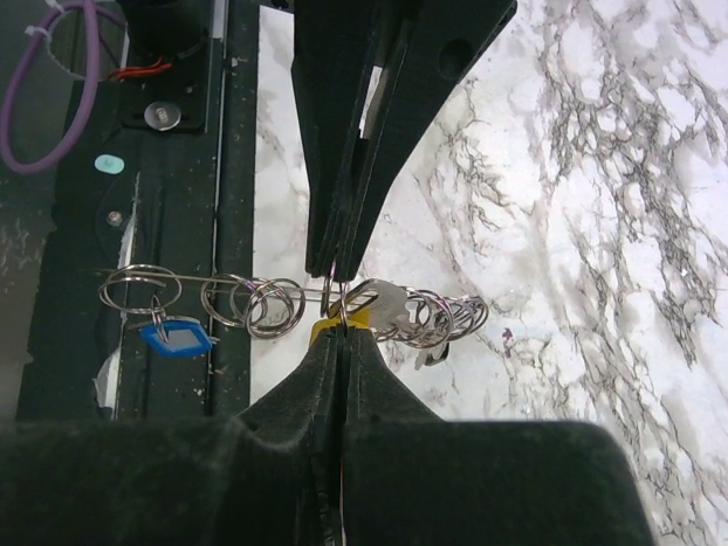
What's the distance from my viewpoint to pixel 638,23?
54.1 centimetres

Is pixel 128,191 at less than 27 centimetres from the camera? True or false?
false

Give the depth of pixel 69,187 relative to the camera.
36.9 centimetres

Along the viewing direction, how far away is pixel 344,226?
14.0 centimetres

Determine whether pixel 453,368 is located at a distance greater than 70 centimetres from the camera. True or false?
false

